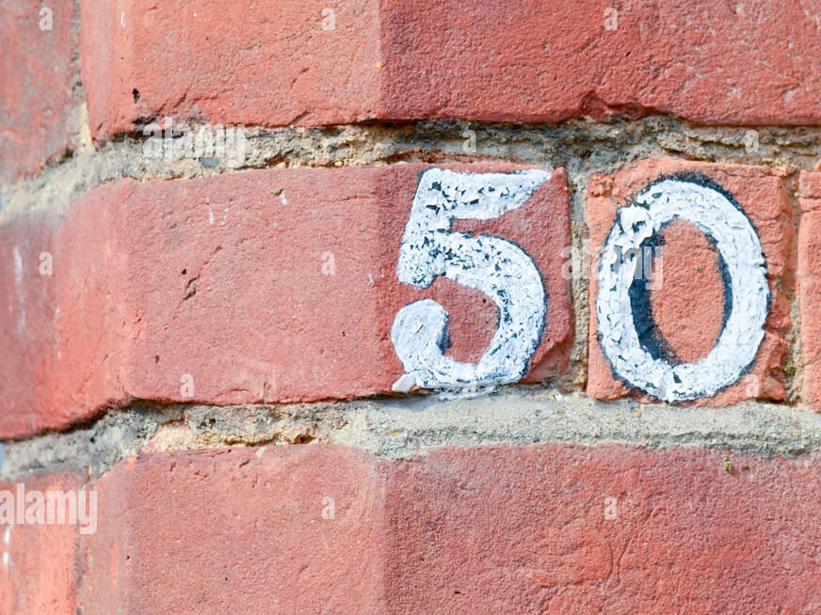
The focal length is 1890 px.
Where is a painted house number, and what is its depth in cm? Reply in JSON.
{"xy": [530, 293], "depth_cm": 46.8}
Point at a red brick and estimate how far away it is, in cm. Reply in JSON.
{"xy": [529, 561], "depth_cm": 45.9}
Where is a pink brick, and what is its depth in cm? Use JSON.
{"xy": [529, 5], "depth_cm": 47.0}
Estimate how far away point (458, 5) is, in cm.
46.8
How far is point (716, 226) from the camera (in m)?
0.475
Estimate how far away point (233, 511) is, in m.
0.466
